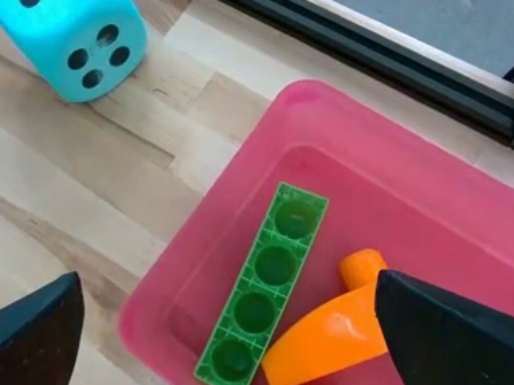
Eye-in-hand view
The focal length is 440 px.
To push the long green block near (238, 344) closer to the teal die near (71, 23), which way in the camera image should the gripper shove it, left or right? left
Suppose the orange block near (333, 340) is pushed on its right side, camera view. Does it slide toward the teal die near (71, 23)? yes
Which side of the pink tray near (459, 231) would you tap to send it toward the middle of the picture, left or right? right
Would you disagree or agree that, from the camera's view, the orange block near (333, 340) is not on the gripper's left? agree
